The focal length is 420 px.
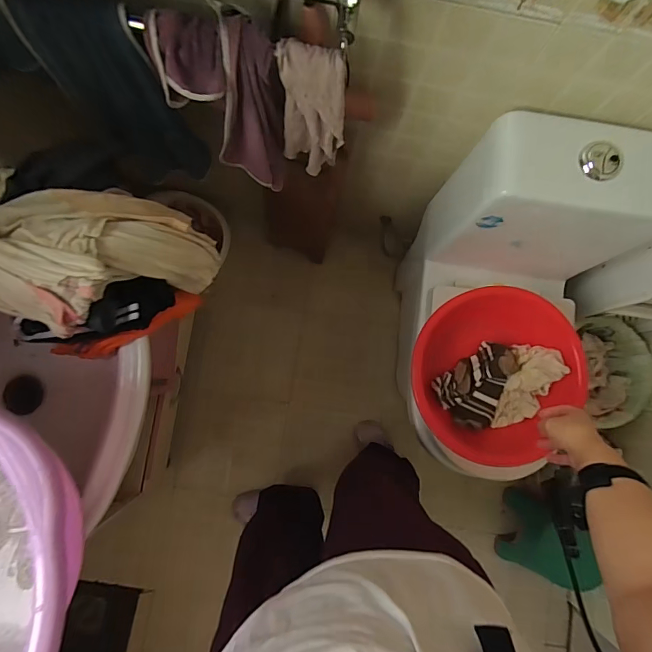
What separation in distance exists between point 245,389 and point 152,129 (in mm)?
778

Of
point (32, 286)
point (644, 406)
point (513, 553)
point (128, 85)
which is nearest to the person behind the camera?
point (32, 286)

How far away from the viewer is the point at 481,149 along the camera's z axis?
71.3 centimetres

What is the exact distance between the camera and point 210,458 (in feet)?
4.030

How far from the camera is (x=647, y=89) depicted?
63.2 centimetres

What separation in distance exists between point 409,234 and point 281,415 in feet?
2.156

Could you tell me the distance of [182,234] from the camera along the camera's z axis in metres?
0.555

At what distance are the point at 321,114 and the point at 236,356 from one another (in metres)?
0.832

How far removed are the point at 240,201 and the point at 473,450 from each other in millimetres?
883

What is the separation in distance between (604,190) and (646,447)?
692 millimetres

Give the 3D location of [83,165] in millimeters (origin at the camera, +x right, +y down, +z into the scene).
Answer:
(-318, -210, 548)

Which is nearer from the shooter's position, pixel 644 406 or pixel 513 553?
pixel 644 406

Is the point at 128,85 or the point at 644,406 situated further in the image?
the point at 644,406

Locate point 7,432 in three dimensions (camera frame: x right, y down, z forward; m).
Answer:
(-0.286, 0.096, 0.375)

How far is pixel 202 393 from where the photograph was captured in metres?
1.238

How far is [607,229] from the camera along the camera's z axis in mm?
855

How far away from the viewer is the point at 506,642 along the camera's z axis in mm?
344

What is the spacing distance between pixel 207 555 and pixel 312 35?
1277mm

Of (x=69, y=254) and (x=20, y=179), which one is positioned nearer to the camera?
(x=69, y=254)

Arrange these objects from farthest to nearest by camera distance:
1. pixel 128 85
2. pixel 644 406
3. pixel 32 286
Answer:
1. pixel 644 406
2. pixel 128 85
3. pixel 32 286

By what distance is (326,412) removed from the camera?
1258 millimetres

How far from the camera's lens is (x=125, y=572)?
1.158 metres

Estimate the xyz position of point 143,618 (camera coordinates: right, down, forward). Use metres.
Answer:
(-0.514, 0.827, 1.182)
